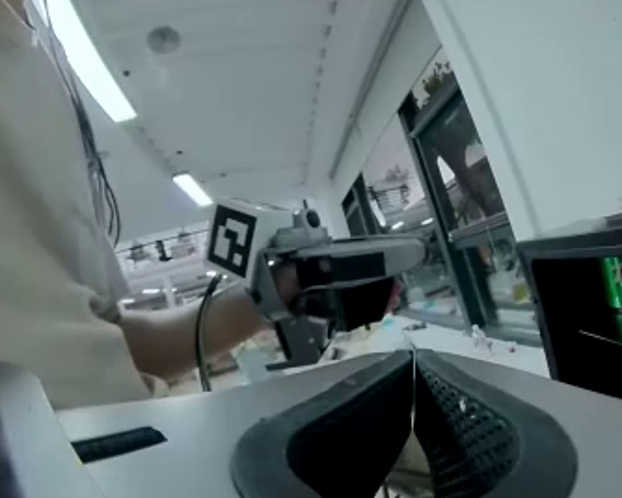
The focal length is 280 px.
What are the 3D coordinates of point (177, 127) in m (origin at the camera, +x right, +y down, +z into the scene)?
(-1.363, -1.127, 2.708)

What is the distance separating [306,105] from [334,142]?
0.535 meters

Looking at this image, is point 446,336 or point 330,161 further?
point 330,161

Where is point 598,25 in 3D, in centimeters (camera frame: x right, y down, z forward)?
(58.8, -50.5, 28.4)

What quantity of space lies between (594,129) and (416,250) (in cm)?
65.3

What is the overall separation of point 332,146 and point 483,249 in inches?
88.97

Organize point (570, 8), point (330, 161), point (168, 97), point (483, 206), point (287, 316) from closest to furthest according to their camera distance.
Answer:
1. point (287, 316)
2. point (570, 8)
3. point (483, 206)
4. point (168, 97)
5. point (330, 161)

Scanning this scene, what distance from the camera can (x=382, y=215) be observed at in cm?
265.1

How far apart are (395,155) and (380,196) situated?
581 millimetres

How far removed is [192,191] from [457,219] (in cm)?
302.1

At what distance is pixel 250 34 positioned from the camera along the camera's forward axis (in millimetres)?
1834

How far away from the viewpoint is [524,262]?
1.260ft

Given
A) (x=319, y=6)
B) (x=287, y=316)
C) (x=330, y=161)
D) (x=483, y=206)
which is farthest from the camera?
(x=330, y=161)

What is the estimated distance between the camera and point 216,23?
1693mm

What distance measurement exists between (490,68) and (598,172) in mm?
502

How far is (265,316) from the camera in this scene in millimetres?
249

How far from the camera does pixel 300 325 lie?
0.252 meters

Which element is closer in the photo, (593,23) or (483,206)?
(593,23)

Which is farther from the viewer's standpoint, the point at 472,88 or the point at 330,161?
the point at 330,161

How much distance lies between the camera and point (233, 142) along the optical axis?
3.185 meters

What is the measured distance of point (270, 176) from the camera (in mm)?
4149

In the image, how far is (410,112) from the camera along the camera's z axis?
5.479ft

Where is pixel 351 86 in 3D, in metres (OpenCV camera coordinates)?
(0.266, -1.360, 2.157)
